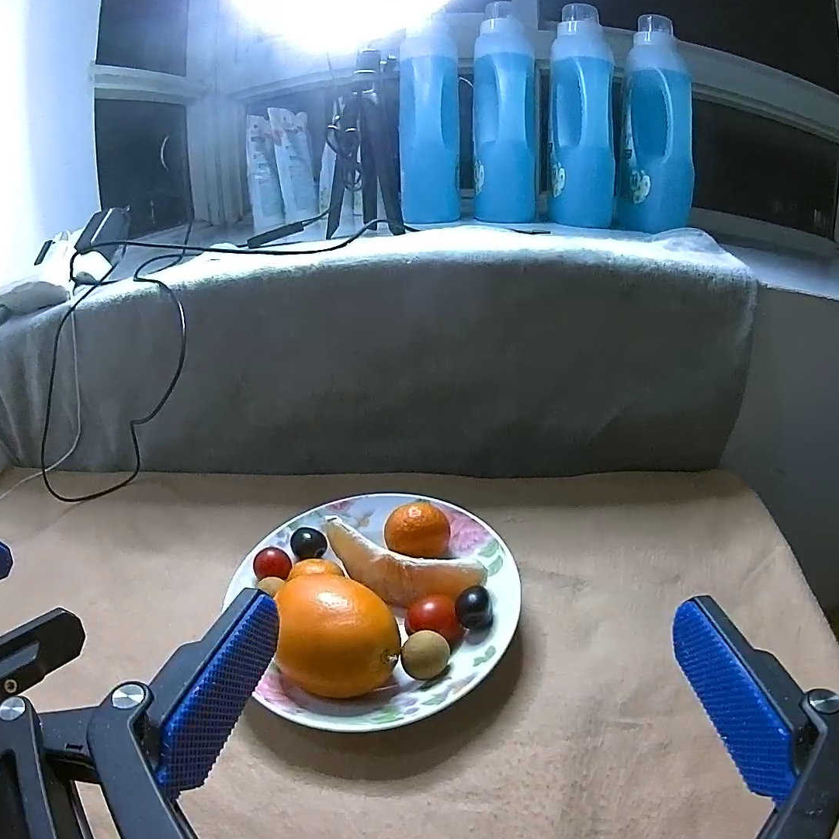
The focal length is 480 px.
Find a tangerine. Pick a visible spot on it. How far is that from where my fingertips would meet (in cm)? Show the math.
Where the fingertips would meet: at (476, 593), depth: about 12.9 cm
Tangerine: at (417, 528), depth: about 28.3 cm
Ahead = object depth - fingertip depth = 28.3 - 12.9 = 15.4 cm
Right of the fingertips: about -3.4 cm
Down from the fingertips: about 0.3 cm
Total distance = sqrt(ahead^2 + right^2 + down^2) = sqrt(15.4^2 + (-3.4)^2 + 0.3^2) = 15.8 cm
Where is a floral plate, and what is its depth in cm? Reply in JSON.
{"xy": [497, 584], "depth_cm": 27.4}
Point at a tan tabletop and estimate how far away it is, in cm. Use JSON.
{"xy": [469, 809], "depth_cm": 18.1}
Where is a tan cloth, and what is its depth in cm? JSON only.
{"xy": [547, 786], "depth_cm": 18.9}
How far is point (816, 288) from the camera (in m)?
0.328
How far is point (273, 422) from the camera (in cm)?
38.5
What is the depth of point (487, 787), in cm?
19.1
